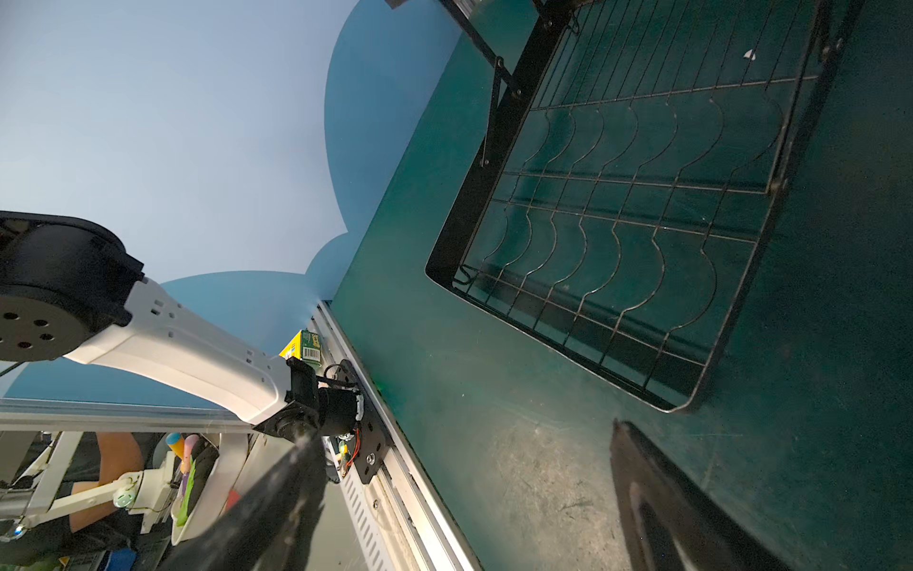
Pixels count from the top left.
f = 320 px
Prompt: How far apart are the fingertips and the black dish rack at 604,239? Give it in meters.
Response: The distance from the fingertips to the black dish rack at 604,239 is 0.281 m.

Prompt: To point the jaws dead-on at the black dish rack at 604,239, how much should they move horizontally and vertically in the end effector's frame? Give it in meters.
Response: To center the black dish rack at 604,239 on the tool axis, the gripper moves 0.150 m right and 0.038 m down.

